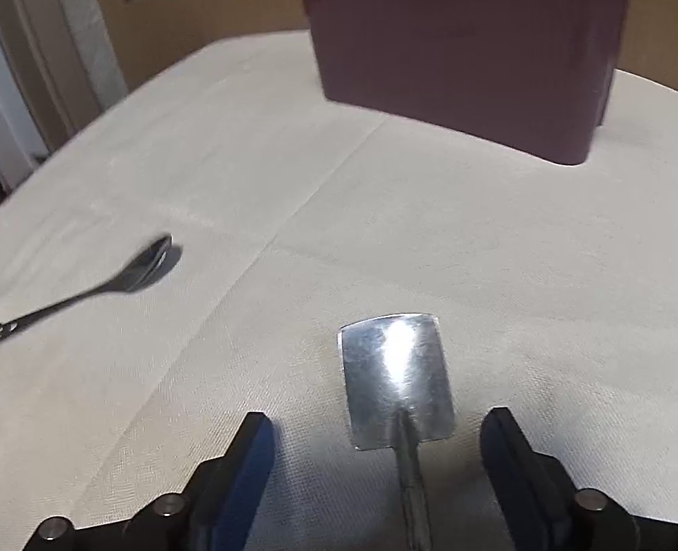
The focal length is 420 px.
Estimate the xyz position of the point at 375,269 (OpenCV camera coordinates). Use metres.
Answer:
(0.014, -0.002, 0.162)

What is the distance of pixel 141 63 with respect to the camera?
0.545 m

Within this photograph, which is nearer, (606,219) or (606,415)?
(606,415)

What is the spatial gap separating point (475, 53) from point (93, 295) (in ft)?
0.717

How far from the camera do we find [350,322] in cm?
14.7

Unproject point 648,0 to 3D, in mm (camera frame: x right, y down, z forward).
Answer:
(231, -224, 210)

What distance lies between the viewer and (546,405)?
0.374ft

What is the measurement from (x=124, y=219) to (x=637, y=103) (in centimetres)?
34.8

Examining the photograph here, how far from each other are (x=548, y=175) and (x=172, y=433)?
198 mm

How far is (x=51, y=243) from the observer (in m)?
0.223

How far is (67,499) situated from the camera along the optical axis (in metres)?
0.115

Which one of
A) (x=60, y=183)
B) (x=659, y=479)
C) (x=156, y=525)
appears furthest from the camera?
(x=60, y=183)

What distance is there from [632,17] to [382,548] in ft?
1.250

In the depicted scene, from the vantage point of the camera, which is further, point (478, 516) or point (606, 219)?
point (606, 219)

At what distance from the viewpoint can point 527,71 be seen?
0.169 m

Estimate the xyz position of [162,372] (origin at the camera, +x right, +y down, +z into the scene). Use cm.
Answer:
(-6.6, 3.5, 14.6)

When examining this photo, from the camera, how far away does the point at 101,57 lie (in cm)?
53.2

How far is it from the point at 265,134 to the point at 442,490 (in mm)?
221

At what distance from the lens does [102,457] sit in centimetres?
12.5

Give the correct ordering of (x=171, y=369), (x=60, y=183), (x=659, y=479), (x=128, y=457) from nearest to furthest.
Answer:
(x=659, y=479) < (x=128, y=457) < (x=171, y=369) < (x=60, y=183)

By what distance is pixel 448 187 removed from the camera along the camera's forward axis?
0.620 ft

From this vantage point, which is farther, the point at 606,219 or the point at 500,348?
the point at 606,219

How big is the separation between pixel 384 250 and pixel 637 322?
10.2 cm
